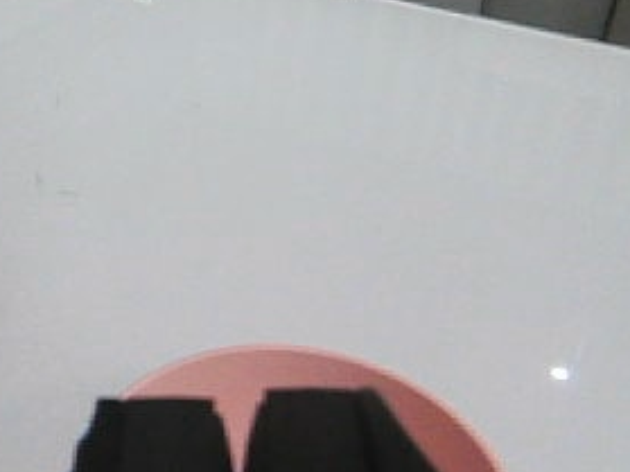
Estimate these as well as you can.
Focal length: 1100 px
<question>Let me know the depth of the point at (448, 371). [meters]</question>
<answer>0.501 meters</answer>
<question>In this picture, how far from the camera is the point at (251, 165)? [meters]</question>
<answer>0.631 meters</answer>
<question>Say the depth of the point at (601, 348). [meters]</question>
<answer>0.530 meters</answer>
<question>Range to the point at (425, 306)? [meters]</question>
<answer>0.539 meters</answer>
